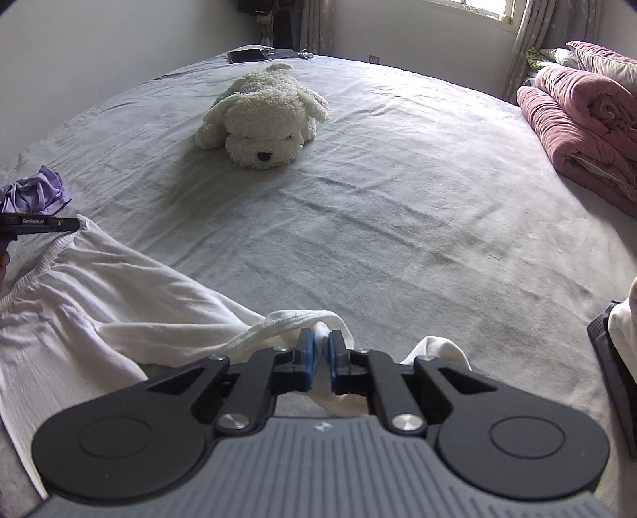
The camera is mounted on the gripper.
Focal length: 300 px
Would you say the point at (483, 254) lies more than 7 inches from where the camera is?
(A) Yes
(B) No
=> A
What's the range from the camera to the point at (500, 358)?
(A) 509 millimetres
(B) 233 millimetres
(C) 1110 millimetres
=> B
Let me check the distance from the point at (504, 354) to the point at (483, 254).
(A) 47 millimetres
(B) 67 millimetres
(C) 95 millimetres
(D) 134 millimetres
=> D
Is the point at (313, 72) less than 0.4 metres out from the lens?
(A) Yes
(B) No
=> B
